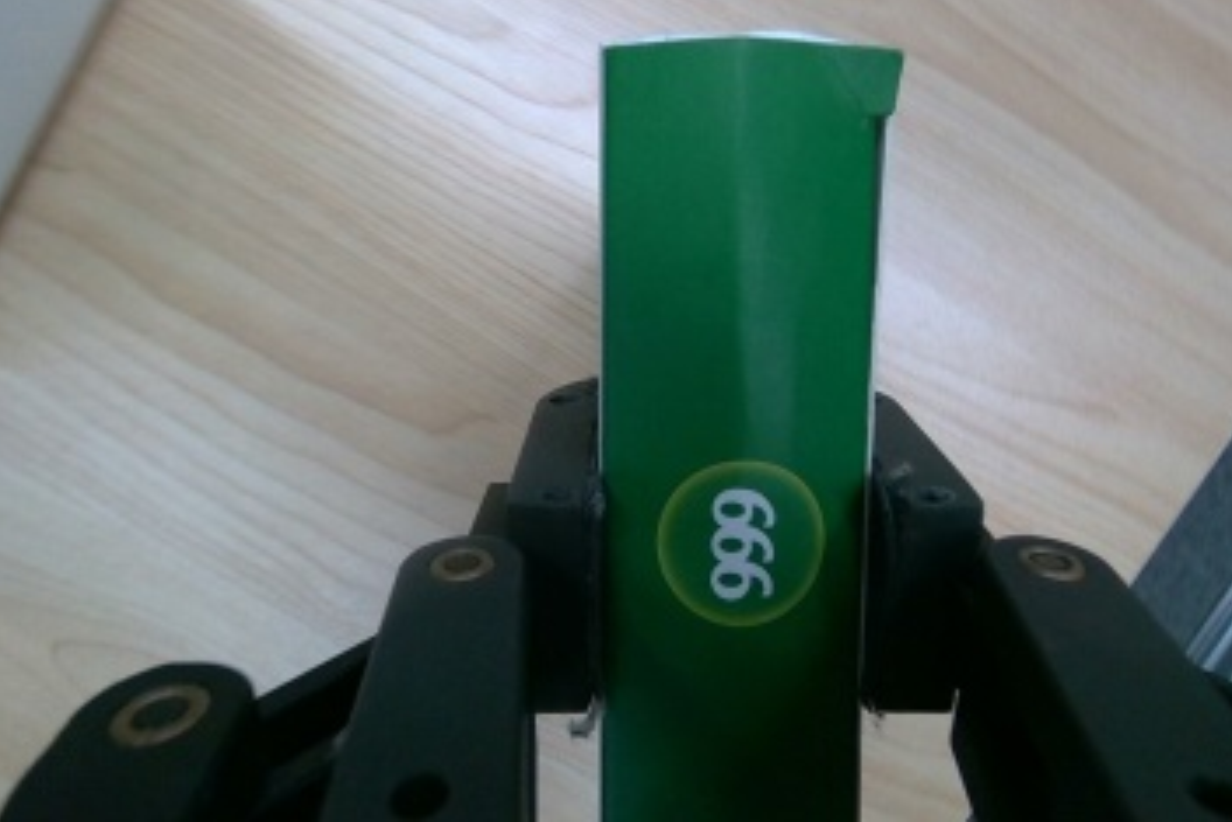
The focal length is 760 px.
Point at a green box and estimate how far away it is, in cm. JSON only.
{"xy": [747, 117], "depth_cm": 7.5}
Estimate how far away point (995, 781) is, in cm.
6.9
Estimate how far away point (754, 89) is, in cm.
7.5
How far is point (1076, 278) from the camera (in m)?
0.22
